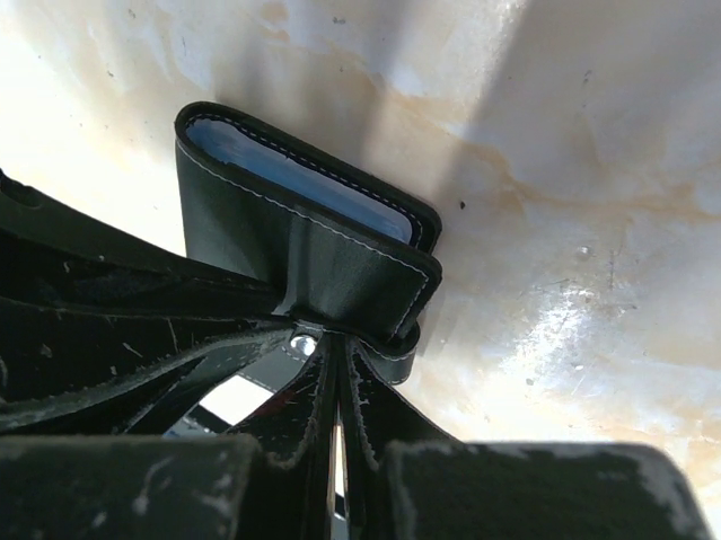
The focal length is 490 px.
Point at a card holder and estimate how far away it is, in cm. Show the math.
Position in the image: (298, 222)
Edge pixels: (178, 170), (430, 295)
Size in the image = √((430 - 178)² + (295 - 170)²) = 281 px
Real size ≈ 7.5 cm
Depth = focal length × real size / size in the image = 490 × 7.5 / 281 = 13.1 cm
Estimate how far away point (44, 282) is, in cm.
8.6
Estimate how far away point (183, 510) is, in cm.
3.0
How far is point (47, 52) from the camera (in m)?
0.141
